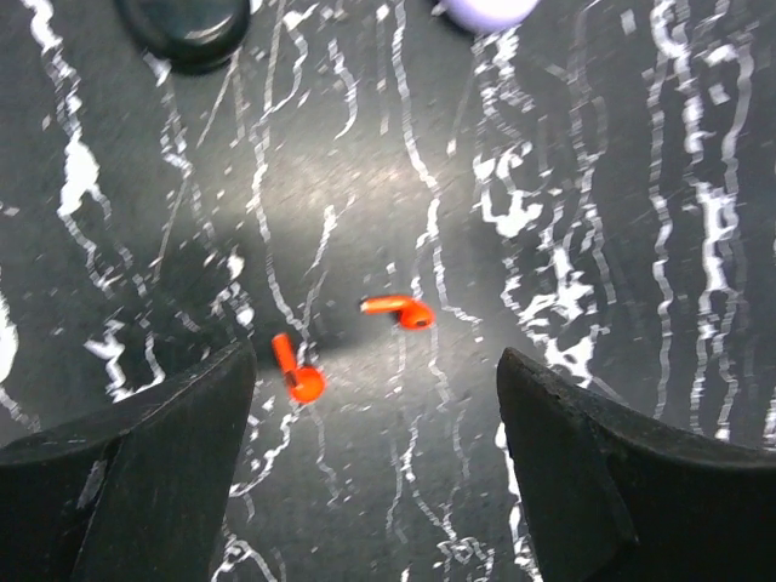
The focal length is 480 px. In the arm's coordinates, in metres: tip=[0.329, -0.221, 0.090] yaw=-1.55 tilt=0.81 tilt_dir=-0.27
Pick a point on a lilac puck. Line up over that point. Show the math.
Lilac puck: pixel (486, 17)
Going straight down, the gripper lands at: (330, 319)
Gap right in the image ≈ 0.065 m
Gap up in the image ≈ 0.132 m
Image right, in the arm's axes = (cos(yaw), sin(yaw)) = (cos(-1.55), sin(-1.55)) = (0.021, -1.000)
Image up, in the arm's axes = (-sin(yaw), cos(yaw)) = (1.000, 0.021)
Move = gap right × image right + gap up × image up = 0.065 × (0.021, -1.000) + 0.132 × (1.000, 0.021) = (0.133, -0.062) m
New position = tip + move = (0.329, -0.221) + (0.133, -0.062) = (0.462, -0.283) m
Length of the move = √(0.133² + (-0.062)²) = 0.147 m
Lined up before moving (within 0.02 m)? 0.147 ≥ 0.02, so no
